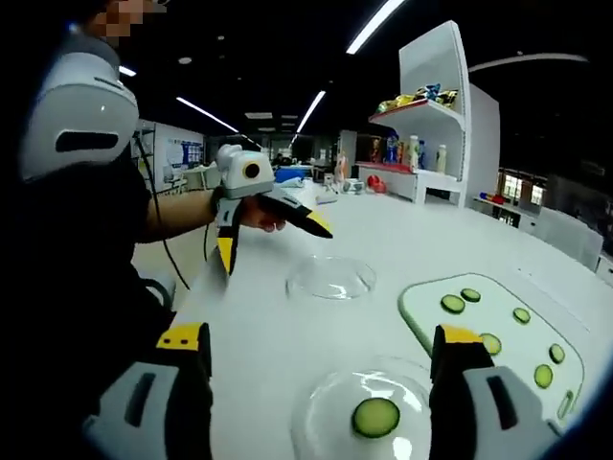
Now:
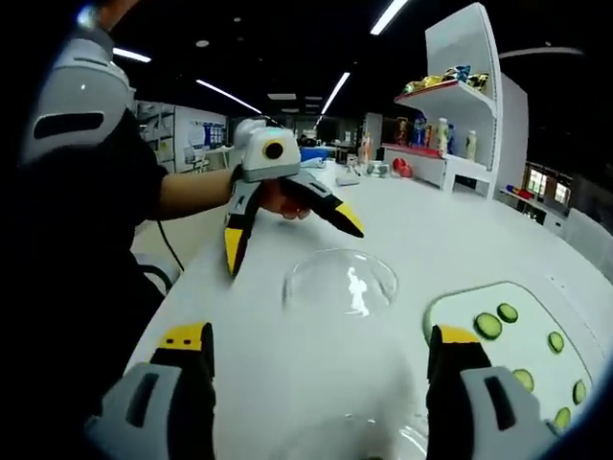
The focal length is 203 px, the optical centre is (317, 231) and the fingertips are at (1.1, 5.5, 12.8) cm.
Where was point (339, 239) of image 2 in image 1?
[316, 245]
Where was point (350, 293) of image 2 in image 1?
[335, 286]
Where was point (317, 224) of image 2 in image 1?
[294, 234]
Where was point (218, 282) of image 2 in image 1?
[212, 291]
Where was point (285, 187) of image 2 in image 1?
[262, 202]
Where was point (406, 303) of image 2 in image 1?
[383, 291]
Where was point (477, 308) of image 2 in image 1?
[443, 292]
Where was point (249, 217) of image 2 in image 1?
[235, 229]
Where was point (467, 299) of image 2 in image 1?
[435, 286]
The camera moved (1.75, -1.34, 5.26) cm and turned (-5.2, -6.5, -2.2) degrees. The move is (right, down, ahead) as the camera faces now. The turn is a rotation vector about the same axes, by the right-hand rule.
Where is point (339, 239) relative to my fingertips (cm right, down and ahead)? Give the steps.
Same point in image 1: (316, 245)
Lens distortion: too large to triangulate
Depth: about 29.4 cm
Right of the camera = (x - centre x) * depth / focal length = (339 - 317) * 29.4 / 203 = 3.2 cm
Down from the camera = (y - centre y) * depth / focal length = (239 - 231) * 29.4 / 203 = 1.2 cm
From the fingertips = (right, down, depth) - fingertips = (3.2, 1.2, 29.4) - (1.1, 5.5, 12.8) = (2.1, -4.3, 16.6) cm
Would closing now pinch that exact spot? no
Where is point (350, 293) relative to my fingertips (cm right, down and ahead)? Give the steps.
Same point in image 1: (335, 286)
Lens distortion: small
Without the rotation = (335, 286) rotated by (5.2, 6.5, 2.2) degrees = (356, 268)
Parallax in y = 268 - 293 = -25 px
Pixels from centre = 268 - 231 = 37 px
Depth = (focal length * move down - pixels from centre * move ahead) / parallax = (203 * (-1.34) - 37 * 5.26) / (-25) = (-272.02 - 194.62) / (-25) = -466.64 / (-25) = 18.7 cm
Right of the camera: about 3.1 cm
Down from the camera: about 6.0 cm
From the fingertips = (right, down, depth) - fingertips = (3.1, 6.0, 18.7) - (1.1, 5.5, 12.8) = (2.0, 0.5, 5.9) cm
Would closing now pinch that exact spot? no
